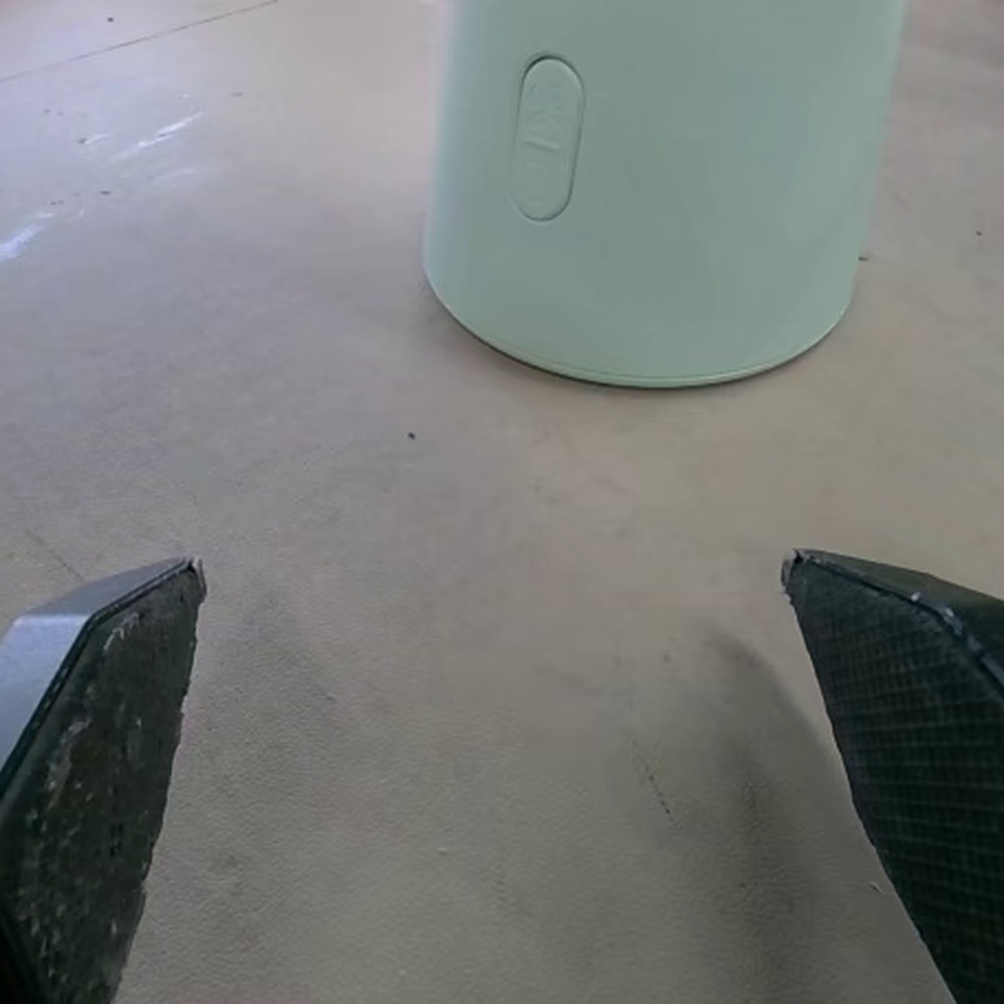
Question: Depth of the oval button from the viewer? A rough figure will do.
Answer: 5 in

